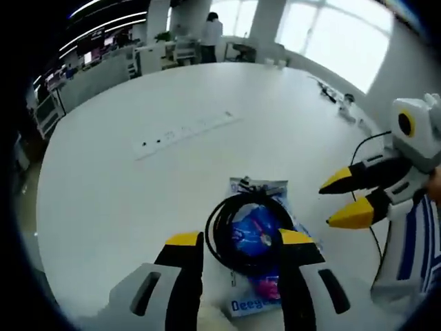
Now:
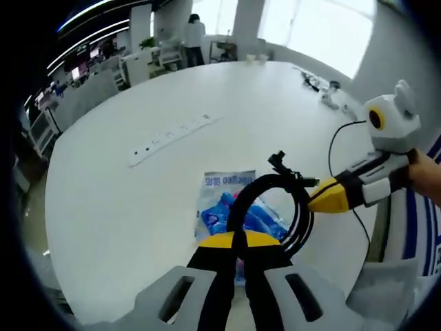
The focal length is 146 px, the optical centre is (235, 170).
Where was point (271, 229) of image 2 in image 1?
hidden
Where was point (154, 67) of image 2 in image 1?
[167, 61]
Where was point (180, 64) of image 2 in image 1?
[194, 61]
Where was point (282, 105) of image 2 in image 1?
[303, 113]
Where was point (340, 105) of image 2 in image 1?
[356, 118]
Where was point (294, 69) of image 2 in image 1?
[311, 78]
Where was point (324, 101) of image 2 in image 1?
[342, 113]
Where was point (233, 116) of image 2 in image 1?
[255, 117]
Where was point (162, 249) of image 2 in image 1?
hidden
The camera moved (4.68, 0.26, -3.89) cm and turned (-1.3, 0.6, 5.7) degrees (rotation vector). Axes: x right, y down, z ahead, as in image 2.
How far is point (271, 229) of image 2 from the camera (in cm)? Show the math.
In image 1: hidden, so can't triangulate
Depth ≈ 23.1 cm
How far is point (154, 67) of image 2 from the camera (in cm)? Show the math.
In image 1: (167, 61)
Lens distortion: too large to triangulate
Depth ≈ 214.5 cm
